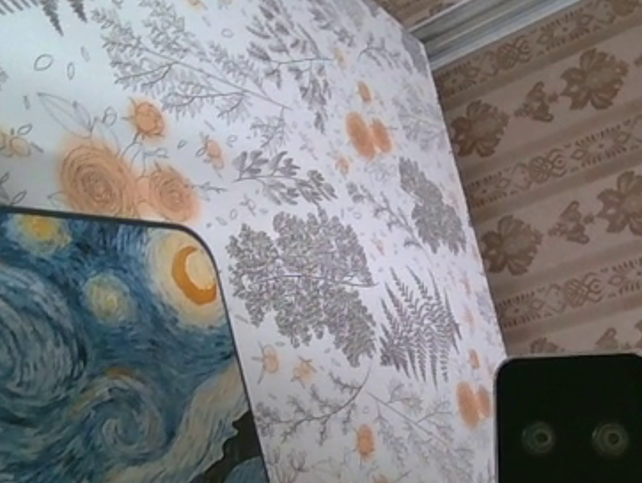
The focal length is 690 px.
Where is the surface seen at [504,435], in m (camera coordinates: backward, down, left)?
(-0.167, 0.049, -0.046)

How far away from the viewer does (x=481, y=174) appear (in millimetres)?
784

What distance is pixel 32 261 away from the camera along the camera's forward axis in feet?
0.603

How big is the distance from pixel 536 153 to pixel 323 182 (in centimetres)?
35.9

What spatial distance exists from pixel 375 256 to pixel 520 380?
34.6 centimetres

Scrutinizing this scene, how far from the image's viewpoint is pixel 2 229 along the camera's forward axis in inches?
7.10

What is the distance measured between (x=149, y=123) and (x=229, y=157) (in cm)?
5.7

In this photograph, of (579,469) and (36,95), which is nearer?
(579,469)

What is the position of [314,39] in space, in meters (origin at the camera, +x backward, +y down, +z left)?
(-0.552, -0.153, 0.003)

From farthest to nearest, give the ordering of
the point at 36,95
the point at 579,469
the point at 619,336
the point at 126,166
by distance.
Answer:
the point at 619,336 → the point at 126,166 → the point at 36,95 → the point at 579,469

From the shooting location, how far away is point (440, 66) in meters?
0.815

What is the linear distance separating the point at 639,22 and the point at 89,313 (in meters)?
0.694

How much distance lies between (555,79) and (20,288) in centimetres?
68.8

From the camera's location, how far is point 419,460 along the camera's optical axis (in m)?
0.467

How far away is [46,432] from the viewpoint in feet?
0.555

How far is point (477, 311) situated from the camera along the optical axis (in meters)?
0.659

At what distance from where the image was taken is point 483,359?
0.627 meters

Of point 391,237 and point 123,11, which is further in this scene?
point 391,237

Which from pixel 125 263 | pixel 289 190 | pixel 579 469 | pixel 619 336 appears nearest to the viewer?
pixel 579 469

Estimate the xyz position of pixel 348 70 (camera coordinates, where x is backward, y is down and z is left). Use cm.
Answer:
(-58.6, -13.9, -2.4)

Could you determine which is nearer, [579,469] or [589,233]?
[579,469]

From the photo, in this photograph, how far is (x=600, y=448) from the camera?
0.152 m

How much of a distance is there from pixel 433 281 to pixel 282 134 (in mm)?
202
